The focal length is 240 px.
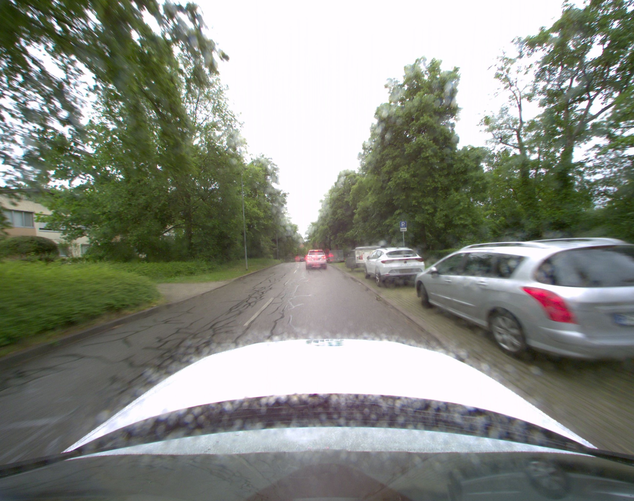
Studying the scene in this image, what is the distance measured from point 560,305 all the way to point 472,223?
14281 mm

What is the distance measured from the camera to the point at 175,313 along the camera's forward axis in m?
6.76

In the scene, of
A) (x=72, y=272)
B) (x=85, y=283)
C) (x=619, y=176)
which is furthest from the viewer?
(x=619, y=176)

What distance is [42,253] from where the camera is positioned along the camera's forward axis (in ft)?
59.2

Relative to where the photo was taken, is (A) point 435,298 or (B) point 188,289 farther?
(B) point 188,289

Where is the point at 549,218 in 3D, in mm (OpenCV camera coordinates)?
(16563, -2202, 17204)

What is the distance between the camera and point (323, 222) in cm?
4992

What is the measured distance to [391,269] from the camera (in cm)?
877

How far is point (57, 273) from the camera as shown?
8.28 meters

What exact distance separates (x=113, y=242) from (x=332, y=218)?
3013 cm

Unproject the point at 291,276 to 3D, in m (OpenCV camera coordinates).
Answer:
(-1.79, 1.63, 14.29)

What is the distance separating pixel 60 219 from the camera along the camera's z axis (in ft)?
53.9

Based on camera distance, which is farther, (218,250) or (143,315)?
(218,250)

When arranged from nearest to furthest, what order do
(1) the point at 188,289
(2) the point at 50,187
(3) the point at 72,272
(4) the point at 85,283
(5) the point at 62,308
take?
(5) the point at 62,308, (4) the point at 85,283, (2) the point at 50,187, (3) the point at 72,272, (1) the point at 188,289

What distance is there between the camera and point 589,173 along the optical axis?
18.5 meters

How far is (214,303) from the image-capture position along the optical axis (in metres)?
7.88

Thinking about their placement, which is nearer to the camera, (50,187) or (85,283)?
(85,283)

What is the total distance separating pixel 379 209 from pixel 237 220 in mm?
11187

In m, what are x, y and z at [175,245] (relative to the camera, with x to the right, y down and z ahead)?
(-10.08, -0.21, 16.39)

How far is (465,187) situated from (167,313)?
1815 centimetres

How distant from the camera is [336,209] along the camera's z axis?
1636 inches

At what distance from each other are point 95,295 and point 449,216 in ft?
57.8

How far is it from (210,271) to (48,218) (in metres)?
12.7
